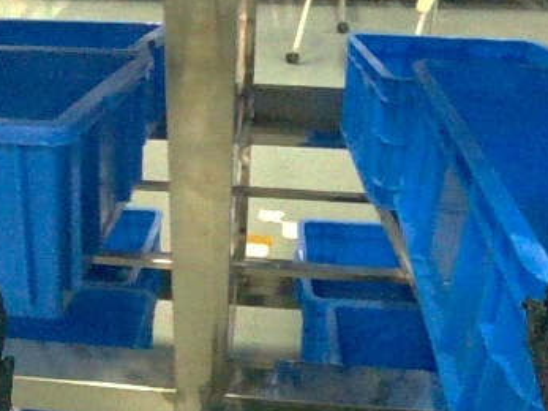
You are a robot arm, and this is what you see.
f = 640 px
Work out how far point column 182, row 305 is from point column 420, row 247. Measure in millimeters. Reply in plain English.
The actual distance between point column 182, row 305 and point column 420, row 247 is close to 278 mm.
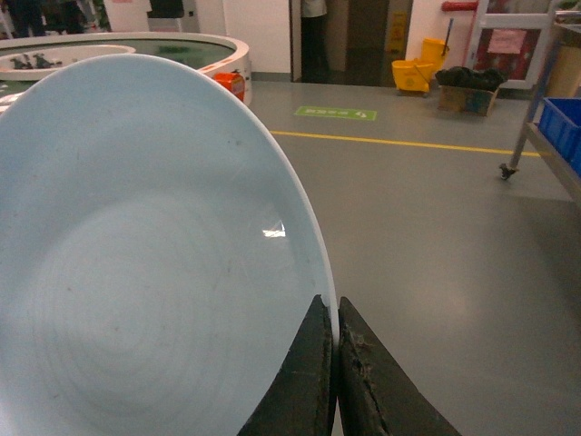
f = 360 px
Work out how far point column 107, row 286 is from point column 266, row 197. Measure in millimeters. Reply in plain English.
The actual distance between point column 107, row 286 and point column 266, row 197 is close to 75 mm.
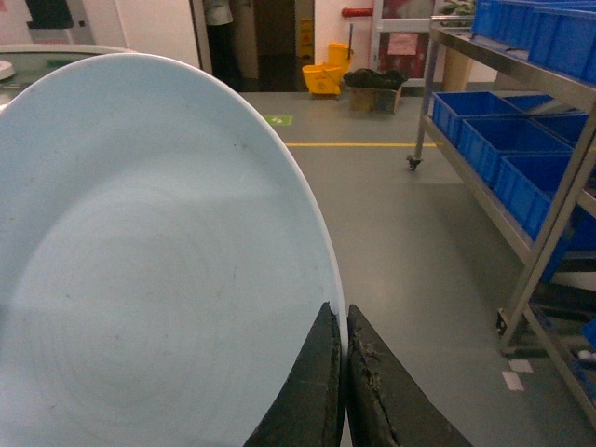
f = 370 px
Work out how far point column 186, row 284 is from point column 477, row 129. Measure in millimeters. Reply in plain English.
The actual distance between point column 186, row 284 and point column 477, row 129 is close to 2046 mm.
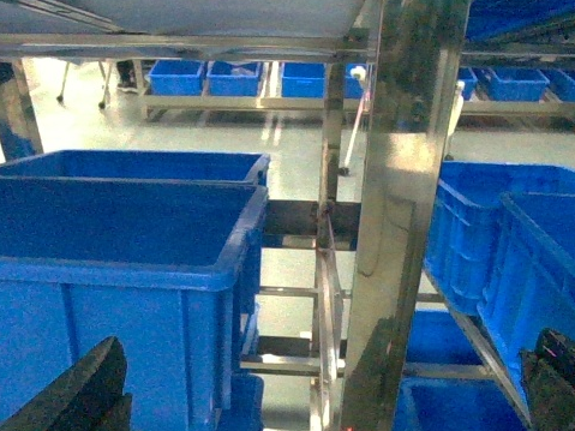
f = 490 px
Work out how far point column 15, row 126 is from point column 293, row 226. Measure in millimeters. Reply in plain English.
The actual distance between point column 15, row 126 and point column 293, row 226 is close to 631 mm.
